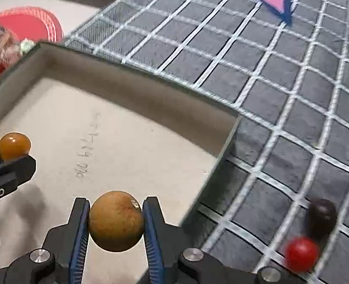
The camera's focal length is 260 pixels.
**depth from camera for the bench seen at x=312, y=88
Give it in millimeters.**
216

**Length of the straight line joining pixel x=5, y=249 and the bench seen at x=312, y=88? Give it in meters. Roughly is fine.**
0.29

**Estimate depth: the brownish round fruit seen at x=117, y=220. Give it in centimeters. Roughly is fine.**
10

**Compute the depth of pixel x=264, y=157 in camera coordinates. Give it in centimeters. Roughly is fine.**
19

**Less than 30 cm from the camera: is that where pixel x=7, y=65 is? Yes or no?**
no

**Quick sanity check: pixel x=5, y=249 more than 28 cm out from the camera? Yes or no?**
no

